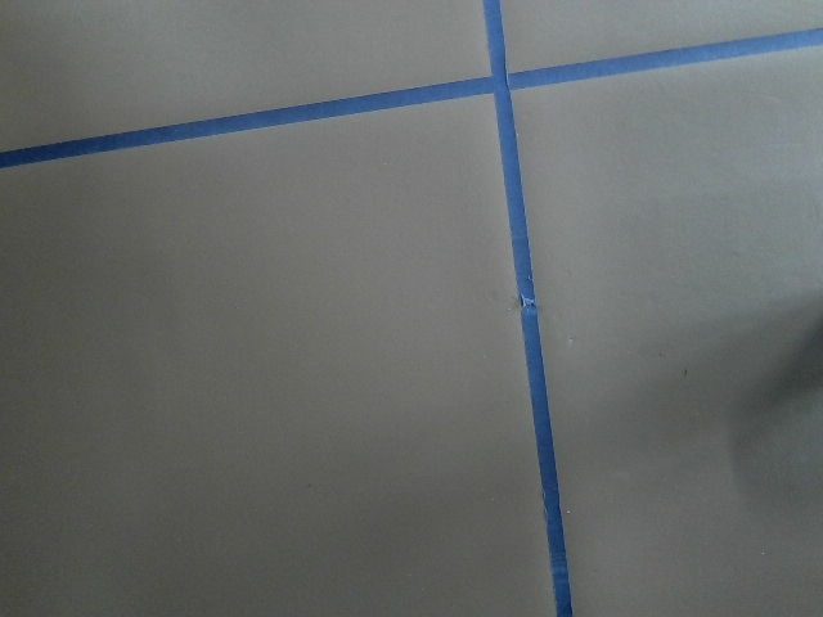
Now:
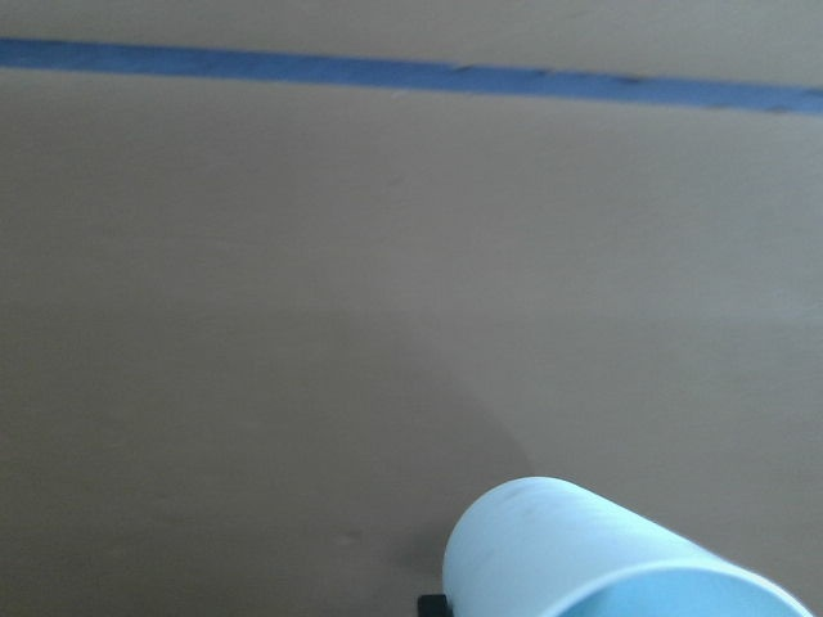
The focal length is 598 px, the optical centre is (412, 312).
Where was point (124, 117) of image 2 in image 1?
[714, 84]
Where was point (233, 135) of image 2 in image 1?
[777, 83]
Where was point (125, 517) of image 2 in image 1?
[744, 309]
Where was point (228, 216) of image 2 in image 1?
[780, 130]
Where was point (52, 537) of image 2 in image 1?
[705, 326]
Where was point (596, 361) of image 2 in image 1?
out of view
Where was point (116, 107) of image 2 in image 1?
[709, 79]
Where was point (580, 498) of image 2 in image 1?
out of view
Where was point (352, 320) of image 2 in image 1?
out of view
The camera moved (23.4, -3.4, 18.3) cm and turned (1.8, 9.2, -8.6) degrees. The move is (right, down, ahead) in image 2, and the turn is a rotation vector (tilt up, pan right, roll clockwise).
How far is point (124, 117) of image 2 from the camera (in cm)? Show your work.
Match in image 1: (714, 84)
Lens distortion: small
Without the rotation = (714, 84) rotated by (-1.8, -9.2, 8.6) degrees = (626, 157)
Shift in x = 626 - 124 = 502 px
Pixels from centre = 626 - 412 = 214 px
Depth = (focal length · move right - pixels from centre · move ahead) / shift = (598 · 23.4 - 214 · 18.3) / 502 = (13993.2 - 3916.2) / 502 = 10077 / 502 = 20.1 cm
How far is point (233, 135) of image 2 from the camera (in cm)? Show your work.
Match in image 1: (777, 83)
Lens distortion: small
Without the rotation = (777, 83) rotated by (-1.8, -9.2, 8.6) degrees = (679, 167)
Shift in x = 679 - 233 = 446 px
Pixels from centre = 679 - 412 = 267 px
Depth = (focal length · move right - pixels from centre · move ahead) / shift = (598 · 23.4 - 267 · 18.3) / 446 = (13993.2 - 4886.1) / 446 = 9107.1 / 446 = 20.4 cm
